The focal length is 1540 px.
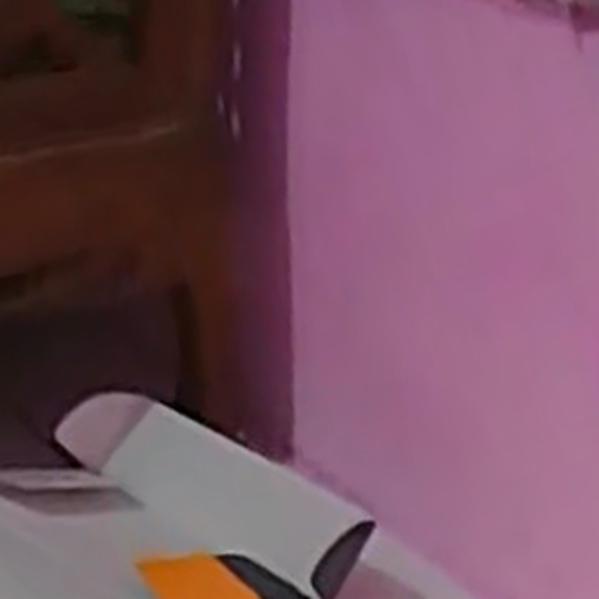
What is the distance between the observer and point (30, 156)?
1.203 metres

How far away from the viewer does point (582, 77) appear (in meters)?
1.047

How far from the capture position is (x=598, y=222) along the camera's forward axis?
3.757 feet

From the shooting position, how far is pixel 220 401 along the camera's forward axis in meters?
1.448

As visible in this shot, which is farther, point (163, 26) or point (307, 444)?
point (307, 444)

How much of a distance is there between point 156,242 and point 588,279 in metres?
0.390

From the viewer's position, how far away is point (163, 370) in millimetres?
1313

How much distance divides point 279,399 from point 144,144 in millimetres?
338

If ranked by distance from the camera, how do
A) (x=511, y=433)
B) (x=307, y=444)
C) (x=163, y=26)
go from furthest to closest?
(x=307, y=444) > (x=511, y=433) > (x=163, y=26)

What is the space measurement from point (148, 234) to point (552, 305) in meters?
0.360

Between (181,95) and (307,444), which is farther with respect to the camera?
(307,444)

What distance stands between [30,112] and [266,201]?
8.83 inches

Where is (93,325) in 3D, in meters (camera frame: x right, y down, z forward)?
(-0.164, 0.020, 1.216)

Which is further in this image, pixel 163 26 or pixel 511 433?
pixel 511 433

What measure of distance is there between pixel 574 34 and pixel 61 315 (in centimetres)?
44.2

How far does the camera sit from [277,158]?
4.213 ft

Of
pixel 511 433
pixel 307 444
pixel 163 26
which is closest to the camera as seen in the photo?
pixel 163 26

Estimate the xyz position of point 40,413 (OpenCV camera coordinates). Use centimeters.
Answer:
(-21.5, 9.5, 127.0)

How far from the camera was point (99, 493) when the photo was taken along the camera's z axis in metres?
1.270

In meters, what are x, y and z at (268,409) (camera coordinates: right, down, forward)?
(-0.030, 0.106, 1.479)

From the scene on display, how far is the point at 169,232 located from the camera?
1.342m

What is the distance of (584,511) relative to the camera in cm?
122.9

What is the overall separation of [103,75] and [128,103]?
0.133 feet
